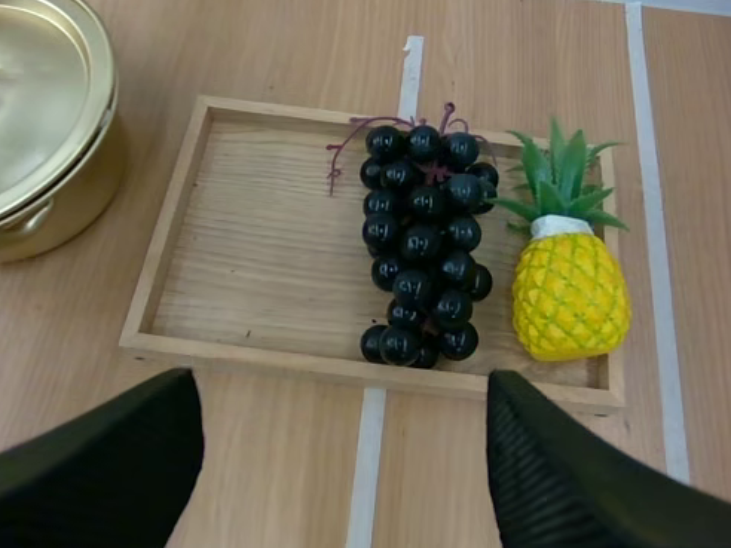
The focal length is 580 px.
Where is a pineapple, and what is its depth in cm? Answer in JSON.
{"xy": [571, 294], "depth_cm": 27.3}
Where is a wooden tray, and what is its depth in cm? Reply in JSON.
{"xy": [253, 282], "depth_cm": 32.5}
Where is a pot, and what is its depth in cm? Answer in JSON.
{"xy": [26, 137], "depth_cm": 28.2}
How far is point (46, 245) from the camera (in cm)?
32.2
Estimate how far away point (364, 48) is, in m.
0.409
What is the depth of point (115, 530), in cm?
8.8
